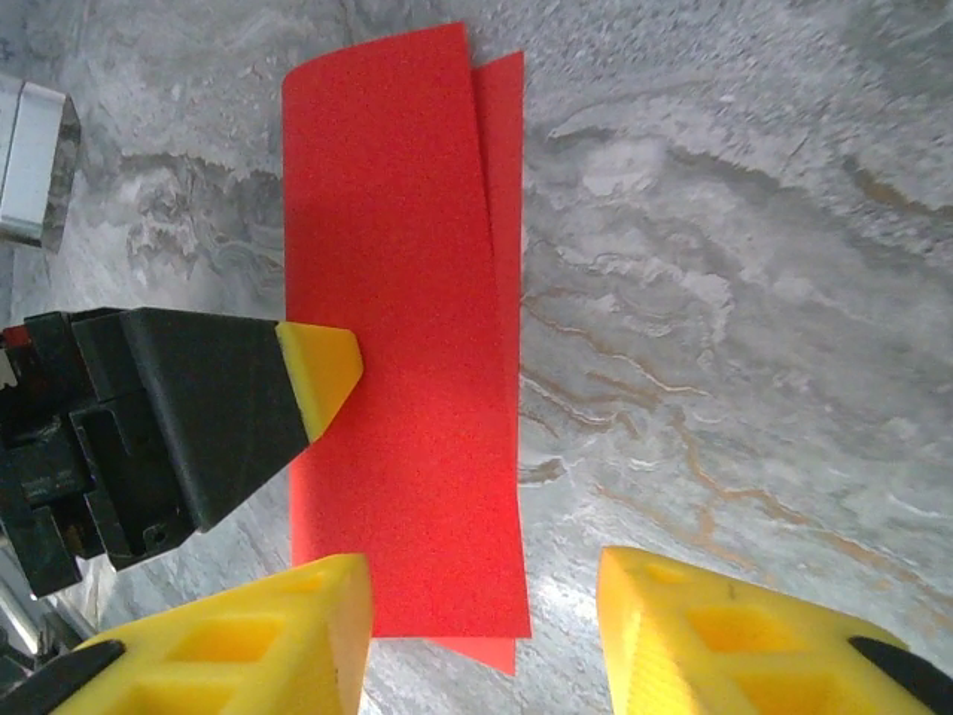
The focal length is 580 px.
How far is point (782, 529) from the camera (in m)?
0.13
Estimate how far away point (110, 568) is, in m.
0.40
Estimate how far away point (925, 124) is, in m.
0.12
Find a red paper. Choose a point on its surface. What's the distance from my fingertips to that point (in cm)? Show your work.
Where the fingertips would meet: at (485, 578), depth ≈ 9.3 cm
Red paper: at (408, 483), depth ≈ 19.9 cm
Forward = object depth − fingertip depth = 19.9 − 9.3 = 10.6 cm
Right of the fingertips ≈ -2.5 cm
Down from the fingertips ≈ 0.7 cm
Total distance = √(forward² + right² + down²) = √(10.6² + (-2.5)² + 0.7²) = 10.9 cm
